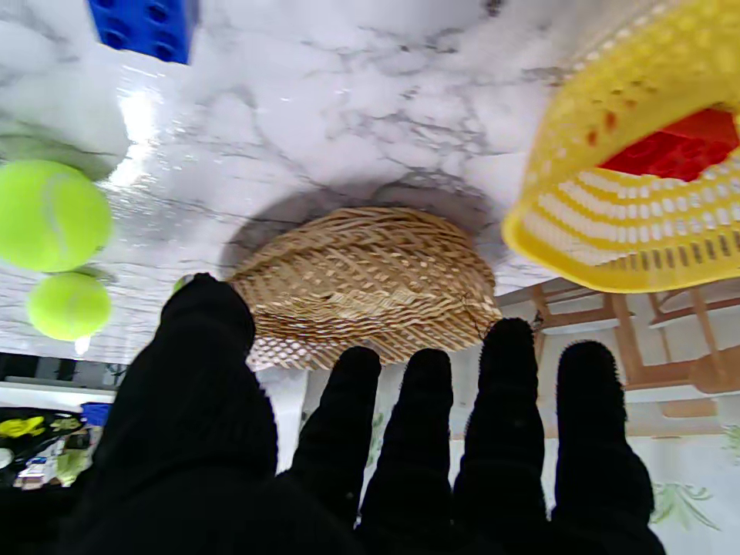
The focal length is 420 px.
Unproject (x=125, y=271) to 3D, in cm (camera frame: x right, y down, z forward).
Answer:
(-23.8, -0.5, 42.5)

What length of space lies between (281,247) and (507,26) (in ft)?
0.617

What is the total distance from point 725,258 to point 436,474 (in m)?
0.226

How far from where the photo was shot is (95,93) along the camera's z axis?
21.2cm

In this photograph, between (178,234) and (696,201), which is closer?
(696,201)

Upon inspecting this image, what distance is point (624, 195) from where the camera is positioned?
248mm

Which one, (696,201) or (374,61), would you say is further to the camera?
(696,201)

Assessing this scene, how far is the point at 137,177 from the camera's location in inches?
10.88

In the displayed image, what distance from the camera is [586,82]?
17.4 cm

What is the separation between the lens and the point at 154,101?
0.216 meters

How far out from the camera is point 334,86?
0.203 metres

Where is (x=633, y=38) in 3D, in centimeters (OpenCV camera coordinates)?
(10.5, -9.5, 16.4)

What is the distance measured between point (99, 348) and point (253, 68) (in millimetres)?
724

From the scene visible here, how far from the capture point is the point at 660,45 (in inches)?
5.77

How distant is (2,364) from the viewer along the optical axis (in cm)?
129.4

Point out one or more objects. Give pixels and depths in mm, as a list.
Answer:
- red block (674, 146): 196 mm
- blue block (143, 26): 153 mm
- wicker basket (365, 285): 260 mm

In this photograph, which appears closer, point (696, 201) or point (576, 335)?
point (696, 201)

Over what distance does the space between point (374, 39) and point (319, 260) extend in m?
0.135
